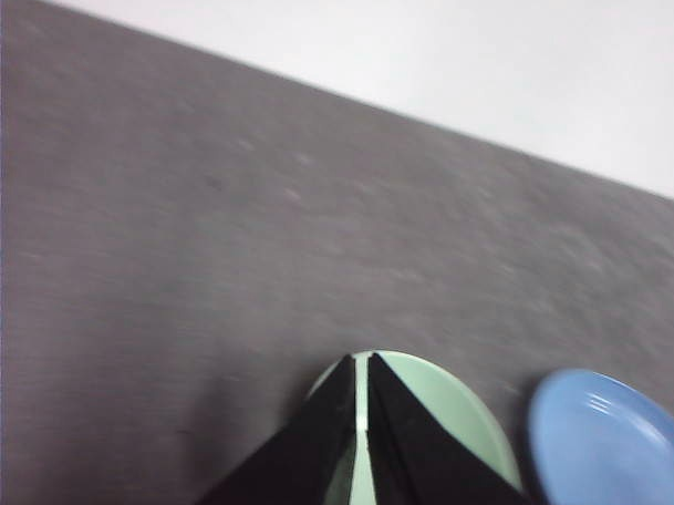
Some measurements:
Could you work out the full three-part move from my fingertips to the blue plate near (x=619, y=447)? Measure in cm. 22.1 to the right, then 24.3 down, then 24.4 forward
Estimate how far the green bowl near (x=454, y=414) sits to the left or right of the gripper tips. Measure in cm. 6.1 to the right
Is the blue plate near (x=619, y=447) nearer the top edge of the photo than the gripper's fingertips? no
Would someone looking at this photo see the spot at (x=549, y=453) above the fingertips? no
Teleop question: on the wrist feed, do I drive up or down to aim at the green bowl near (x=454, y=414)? down
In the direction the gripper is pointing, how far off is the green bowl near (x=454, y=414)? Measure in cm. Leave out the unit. 17.6
